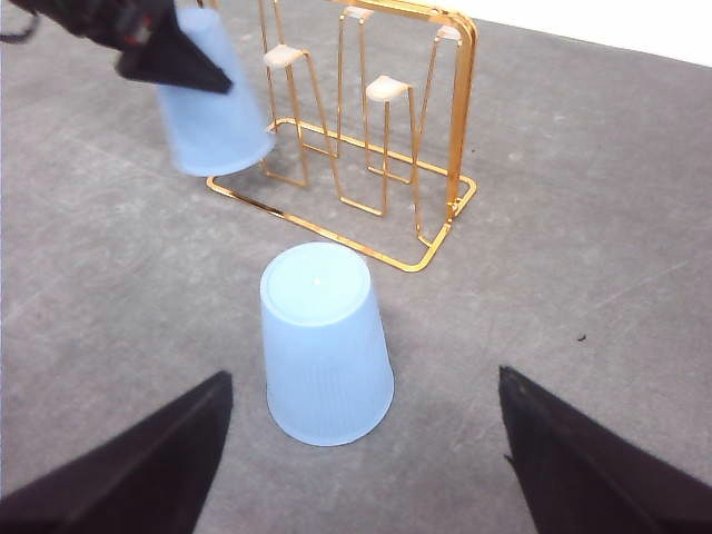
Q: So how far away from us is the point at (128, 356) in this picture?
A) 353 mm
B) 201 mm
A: A)
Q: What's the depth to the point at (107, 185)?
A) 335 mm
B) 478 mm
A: B)
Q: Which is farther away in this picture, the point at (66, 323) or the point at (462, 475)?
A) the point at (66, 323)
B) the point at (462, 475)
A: A)
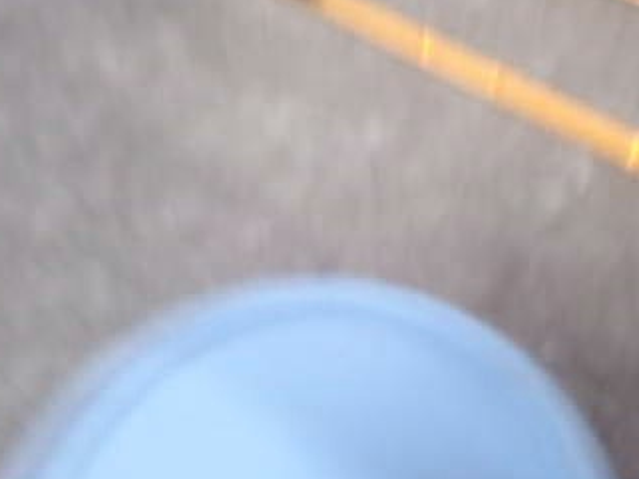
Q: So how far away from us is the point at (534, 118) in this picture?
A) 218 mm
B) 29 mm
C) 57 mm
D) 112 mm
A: A)
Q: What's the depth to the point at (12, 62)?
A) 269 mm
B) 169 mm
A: A)
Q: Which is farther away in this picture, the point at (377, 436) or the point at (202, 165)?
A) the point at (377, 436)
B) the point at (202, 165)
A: B)
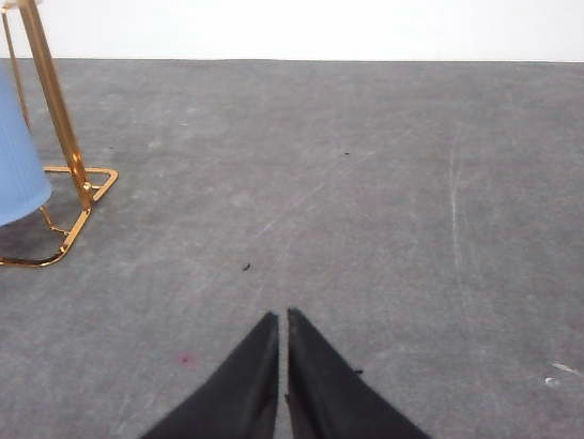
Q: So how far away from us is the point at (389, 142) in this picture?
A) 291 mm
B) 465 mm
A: B)
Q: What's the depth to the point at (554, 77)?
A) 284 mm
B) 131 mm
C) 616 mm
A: C)
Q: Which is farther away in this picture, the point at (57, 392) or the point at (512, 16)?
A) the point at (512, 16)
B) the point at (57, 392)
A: A)
